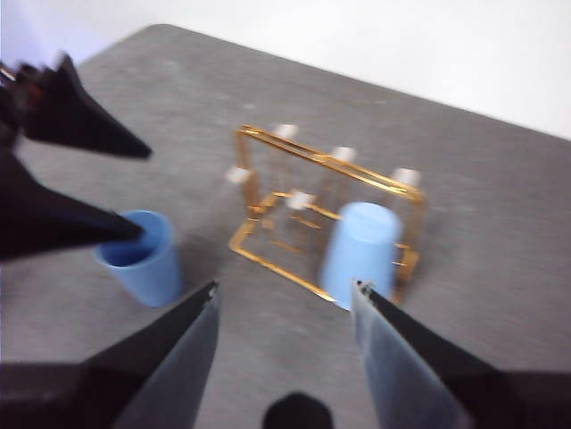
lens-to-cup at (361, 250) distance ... 39.9cm
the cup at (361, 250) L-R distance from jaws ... Right 6.8cm
